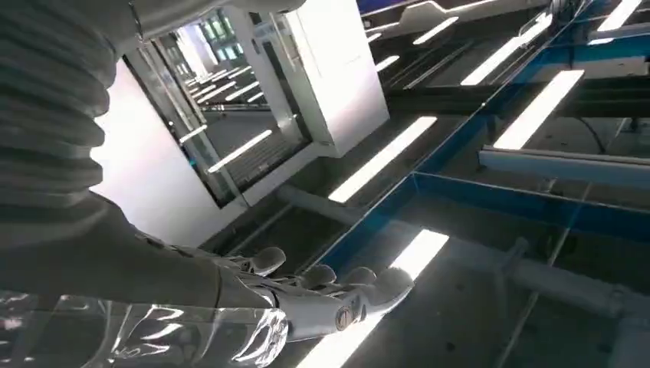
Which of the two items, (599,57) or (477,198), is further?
(599,57)

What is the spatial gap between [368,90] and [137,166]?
2201mm

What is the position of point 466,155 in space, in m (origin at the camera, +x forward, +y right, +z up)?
(2.479, 1.053, 0.236)

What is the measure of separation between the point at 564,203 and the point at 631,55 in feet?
6.705

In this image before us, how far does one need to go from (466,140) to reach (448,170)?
28.6 centimetres

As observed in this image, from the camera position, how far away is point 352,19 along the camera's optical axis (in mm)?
3087

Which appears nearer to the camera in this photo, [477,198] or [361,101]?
[477,198]

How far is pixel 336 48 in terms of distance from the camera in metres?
3.038

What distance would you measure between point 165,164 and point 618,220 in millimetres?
3087

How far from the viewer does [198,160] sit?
2.984 m

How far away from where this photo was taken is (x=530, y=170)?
85.18 inches

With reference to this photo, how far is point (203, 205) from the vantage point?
9.815 ft

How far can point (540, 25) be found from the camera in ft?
11.361

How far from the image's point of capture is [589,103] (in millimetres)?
2628

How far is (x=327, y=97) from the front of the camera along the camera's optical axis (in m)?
3.069

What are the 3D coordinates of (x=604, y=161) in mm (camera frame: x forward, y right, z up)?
(1928, 1635, 149)

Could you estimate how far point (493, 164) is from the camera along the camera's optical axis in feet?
7.419

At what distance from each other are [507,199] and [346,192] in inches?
42.84

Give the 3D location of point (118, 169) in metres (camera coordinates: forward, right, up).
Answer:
(2.544, -1.597, 0.136)

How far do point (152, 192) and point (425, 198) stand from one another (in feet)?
7.113
